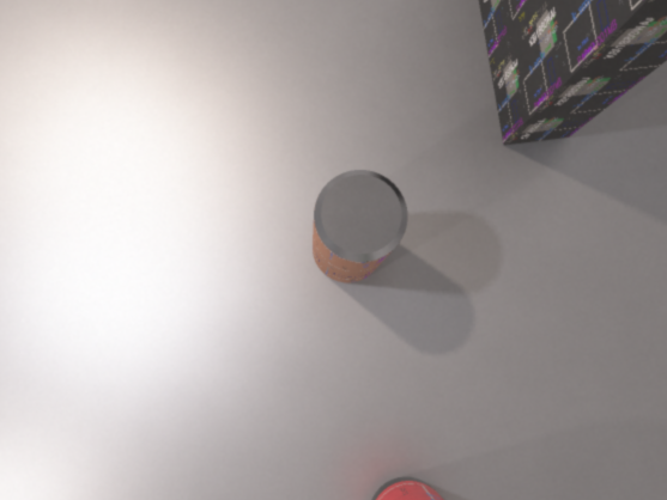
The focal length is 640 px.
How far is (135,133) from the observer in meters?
0.496

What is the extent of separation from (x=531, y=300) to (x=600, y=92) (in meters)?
0.159

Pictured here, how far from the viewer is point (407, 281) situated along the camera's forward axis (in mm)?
488

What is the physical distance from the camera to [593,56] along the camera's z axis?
0.351 m

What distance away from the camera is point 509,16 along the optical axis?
460 millimetres

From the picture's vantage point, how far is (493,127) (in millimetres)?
508

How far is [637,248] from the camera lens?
49.9 centimetres

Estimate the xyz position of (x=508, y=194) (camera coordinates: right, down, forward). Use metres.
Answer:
(0.135, -0.043, 0.501)

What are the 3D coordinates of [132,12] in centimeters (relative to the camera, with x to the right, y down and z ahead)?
(-16.2, -19.1, 51.0)

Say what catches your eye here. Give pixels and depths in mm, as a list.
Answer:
- can (357, 224): 356 mm

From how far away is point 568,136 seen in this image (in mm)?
507

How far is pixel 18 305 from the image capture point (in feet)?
1.553
